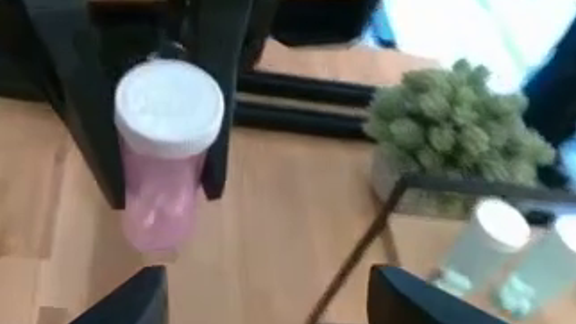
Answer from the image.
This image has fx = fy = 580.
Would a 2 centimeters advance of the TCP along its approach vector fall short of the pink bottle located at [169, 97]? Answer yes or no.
yes
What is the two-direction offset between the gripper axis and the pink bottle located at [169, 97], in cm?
left 2.4 centimeters, up 2.7 centimeters
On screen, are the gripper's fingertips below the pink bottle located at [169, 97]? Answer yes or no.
yes
